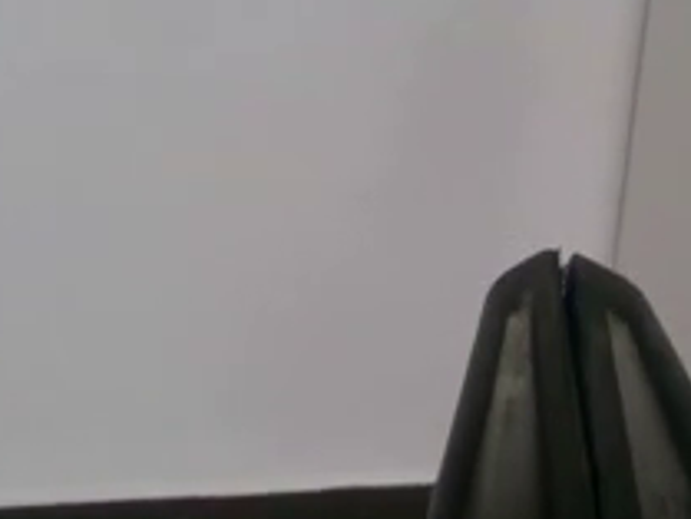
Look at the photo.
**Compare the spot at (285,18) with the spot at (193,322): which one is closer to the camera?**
The spot at (285,18).

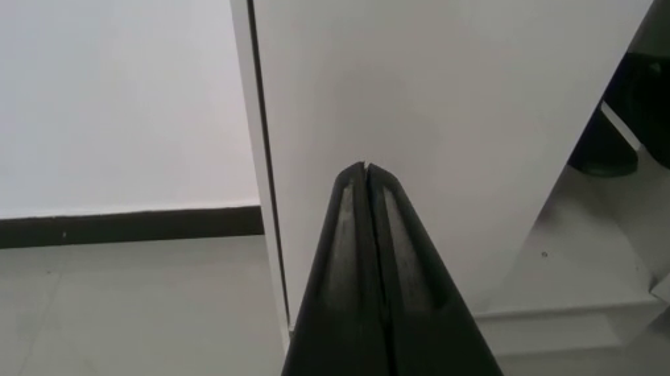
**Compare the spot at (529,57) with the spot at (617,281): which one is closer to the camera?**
The spot at (529,57).

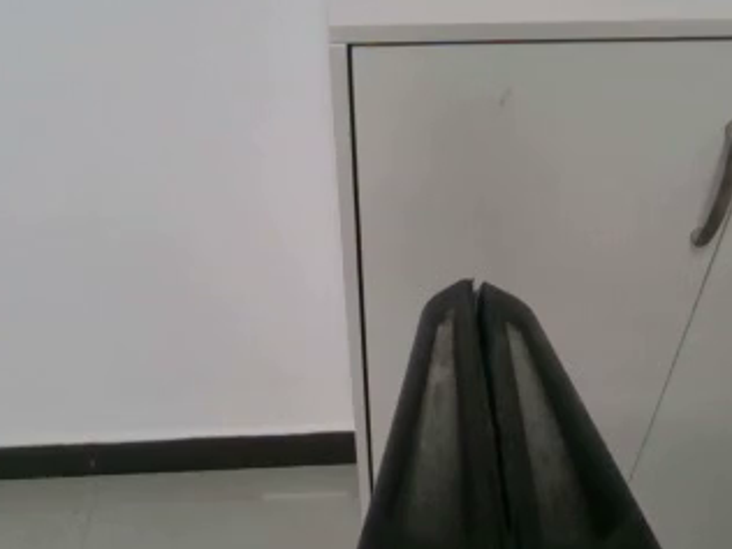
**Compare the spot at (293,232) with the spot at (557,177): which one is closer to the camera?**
The spot at (557,177).

